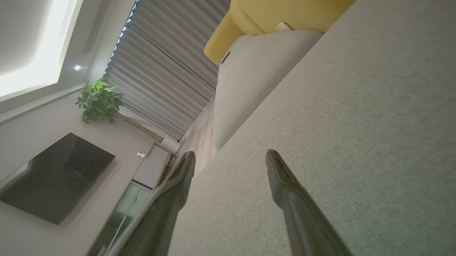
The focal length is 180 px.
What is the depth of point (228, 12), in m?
2.39
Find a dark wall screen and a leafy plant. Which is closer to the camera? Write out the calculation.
Dark wall screen: at (53, 177), depth ≈ 206.0 cm
Leafy plant: at (98, 101), depth ≈ 299.3 cm
Compare the depths: 206.0 < 299.3
Answer: dark wall screen
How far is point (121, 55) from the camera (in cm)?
348.2
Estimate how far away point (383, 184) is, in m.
0.14
